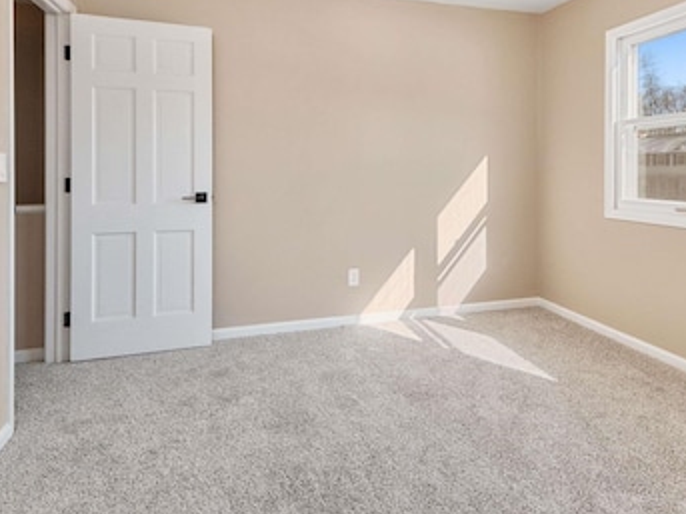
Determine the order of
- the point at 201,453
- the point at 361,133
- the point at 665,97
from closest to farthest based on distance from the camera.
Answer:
the point at 201,453 → the point at 665,97 → the point at 361,133

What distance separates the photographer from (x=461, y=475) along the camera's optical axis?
6.71 feet

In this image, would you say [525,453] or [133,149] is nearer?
[525,453]

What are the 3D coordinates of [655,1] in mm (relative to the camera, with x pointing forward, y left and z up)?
(2705, -2017, 1649)

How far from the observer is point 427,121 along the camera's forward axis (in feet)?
12.4

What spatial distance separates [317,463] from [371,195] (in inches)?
83.5

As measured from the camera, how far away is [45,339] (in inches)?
134

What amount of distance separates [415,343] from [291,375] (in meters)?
0.94

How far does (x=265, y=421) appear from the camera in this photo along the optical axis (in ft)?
8.40

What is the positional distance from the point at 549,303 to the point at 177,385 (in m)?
2.95

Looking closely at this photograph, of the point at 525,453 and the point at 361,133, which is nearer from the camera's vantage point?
the point at 525,453

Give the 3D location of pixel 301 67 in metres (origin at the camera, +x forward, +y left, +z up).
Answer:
(3.50, 0.29, 1.44)

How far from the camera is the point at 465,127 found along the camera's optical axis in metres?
3.87

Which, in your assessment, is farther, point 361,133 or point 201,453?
point 361,133

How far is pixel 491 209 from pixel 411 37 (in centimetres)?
159

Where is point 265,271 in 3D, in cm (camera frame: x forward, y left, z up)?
(370, 53, -6)

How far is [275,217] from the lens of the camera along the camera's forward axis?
3.66 m

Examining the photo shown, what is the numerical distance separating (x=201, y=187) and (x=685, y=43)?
10.8 ft

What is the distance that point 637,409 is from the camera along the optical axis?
8.05ft

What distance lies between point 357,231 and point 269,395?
1458 mm

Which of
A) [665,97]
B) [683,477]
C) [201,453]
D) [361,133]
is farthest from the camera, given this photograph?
[361,133]

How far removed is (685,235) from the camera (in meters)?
2.75

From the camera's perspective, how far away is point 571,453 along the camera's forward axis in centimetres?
213
